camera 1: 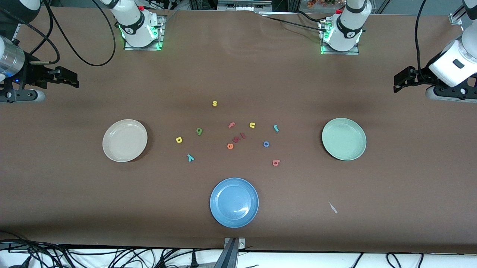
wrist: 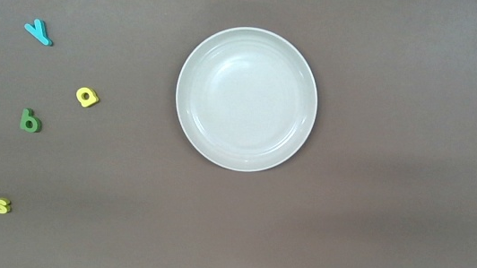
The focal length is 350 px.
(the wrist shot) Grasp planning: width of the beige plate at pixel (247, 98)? 19.9 cm
